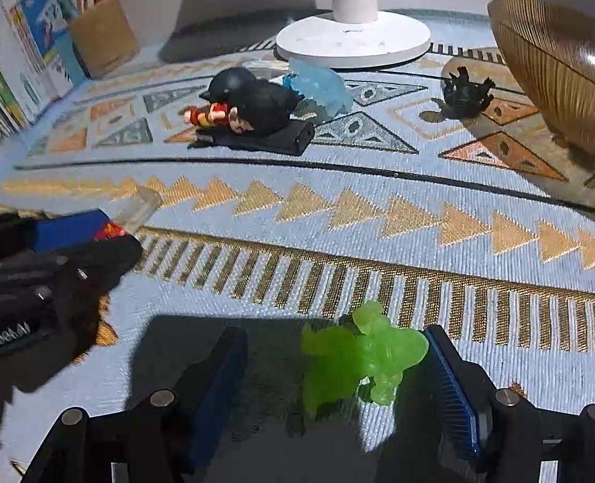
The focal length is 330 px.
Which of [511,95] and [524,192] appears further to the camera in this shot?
[511,95]

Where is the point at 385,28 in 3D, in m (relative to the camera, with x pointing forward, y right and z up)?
(0.277, 0.084, 0.218)

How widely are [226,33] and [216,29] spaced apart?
0.035 meters

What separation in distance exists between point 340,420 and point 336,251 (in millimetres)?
75

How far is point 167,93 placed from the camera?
0.977ft

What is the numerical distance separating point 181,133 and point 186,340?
0.558ft

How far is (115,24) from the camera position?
377mm

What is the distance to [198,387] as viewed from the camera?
7.8 cm

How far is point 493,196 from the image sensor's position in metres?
0.154

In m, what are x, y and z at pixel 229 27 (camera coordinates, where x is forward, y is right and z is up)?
(0.396, -0.105, 0.306)

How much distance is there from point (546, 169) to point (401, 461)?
7.23 inches

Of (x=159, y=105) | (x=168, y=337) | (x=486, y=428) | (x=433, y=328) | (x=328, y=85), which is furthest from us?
(x=159, y=105)

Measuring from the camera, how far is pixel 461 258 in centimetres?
13.6

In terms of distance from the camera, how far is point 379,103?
0.719 feet

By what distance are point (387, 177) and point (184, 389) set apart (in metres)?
0.144

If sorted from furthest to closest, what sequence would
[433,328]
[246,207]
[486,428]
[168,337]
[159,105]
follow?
[159,105], [246,207], [168,337], [433,328], [486,428]

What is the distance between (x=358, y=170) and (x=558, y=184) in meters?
0.124

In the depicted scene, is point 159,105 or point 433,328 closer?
point 433,328

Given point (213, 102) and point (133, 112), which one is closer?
point (213, 102)

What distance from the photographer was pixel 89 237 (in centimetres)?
17.5

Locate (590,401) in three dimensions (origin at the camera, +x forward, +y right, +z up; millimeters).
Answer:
(83, 118, -67)

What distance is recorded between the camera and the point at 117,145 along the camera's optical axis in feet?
0.837

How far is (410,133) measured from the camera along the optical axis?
0.193 meters
